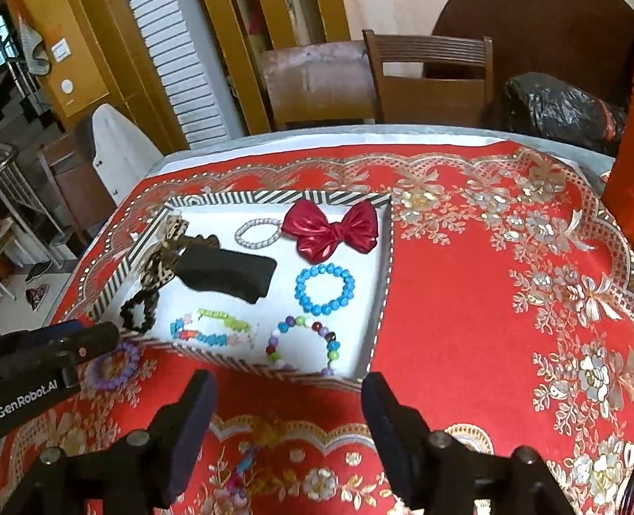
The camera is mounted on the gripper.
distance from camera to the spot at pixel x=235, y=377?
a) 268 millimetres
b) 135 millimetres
a) 268 millimetres

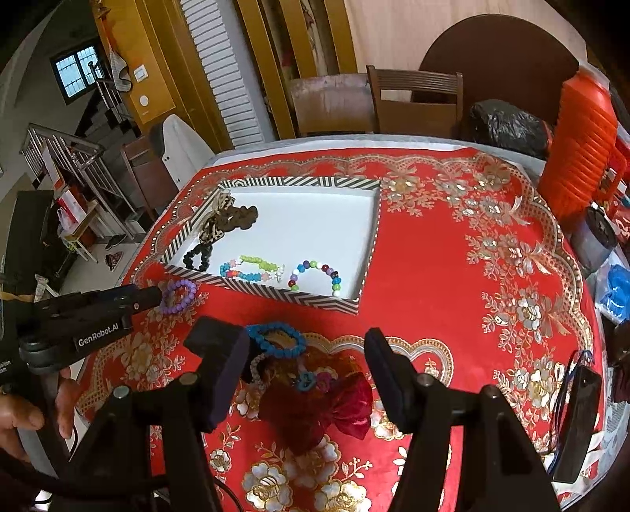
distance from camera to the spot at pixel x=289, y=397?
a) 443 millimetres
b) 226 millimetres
b) 226 millimetres

